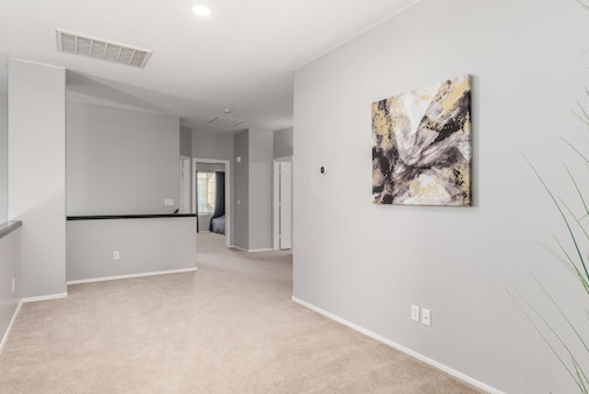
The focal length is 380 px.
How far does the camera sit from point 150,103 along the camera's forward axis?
5.72 m

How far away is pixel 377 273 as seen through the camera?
3.05 meters

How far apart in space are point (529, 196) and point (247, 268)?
180 inches

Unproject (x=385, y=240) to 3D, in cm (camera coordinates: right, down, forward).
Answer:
(72, 35, 298)

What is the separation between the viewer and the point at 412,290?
2.74 m

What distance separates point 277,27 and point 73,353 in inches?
119

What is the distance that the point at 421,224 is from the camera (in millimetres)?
2670

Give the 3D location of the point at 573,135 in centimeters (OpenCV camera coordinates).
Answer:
(140, -31, 187)

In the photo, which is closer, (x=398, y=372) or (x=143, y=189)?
(x=398, y=372)

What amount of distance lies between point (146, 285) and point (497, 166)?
439 centimetres

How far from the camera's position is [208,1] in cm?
275

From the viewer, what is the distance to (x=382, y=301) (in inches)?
119

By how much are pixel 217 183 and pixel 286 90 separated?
27.9 ft

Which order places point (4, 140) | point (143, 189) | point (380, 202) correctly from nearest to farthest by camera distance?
point (380, 202)
point (4, 140)
point (143, 189)

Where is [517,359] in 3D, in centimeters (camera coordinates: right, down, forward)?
(125, 91, 211)

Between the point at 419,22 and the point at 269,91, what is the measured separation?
2738mm

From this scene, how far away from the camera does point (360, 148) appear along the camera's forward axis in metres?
3.26

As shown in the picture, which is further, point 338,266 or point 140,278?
point 140,278

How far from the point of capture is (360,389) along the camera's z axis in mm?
2302

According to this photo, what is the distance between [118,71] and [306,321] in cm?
345

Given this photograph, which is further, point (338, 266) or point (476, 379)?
point (338, 266)

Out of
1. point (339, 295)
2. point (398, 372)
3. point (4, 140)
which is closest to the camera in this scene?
point (398, 372)

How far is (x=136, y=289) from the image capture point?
15.5 ft
